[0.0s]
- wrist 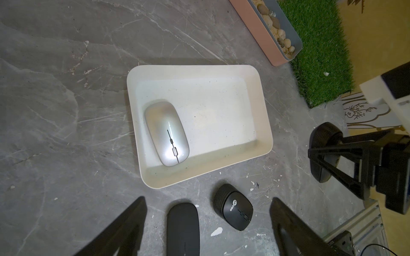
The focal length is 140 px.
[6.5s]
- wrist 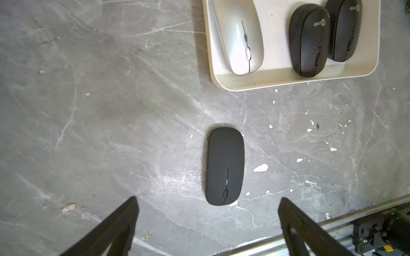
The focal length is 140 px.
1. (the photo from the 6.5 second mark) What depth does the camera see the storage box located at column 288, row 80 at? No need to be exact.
It's roughly 23 cm from the lens.
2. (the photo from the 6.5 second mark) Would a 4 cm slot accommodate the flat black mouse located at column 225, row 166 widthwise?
no
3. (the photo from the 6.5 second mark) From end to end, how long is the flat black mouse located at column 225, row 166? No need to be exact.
close to 11 cm
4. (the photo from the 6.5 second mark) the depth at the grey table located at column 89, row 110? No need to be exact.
Depth: 18 cm.
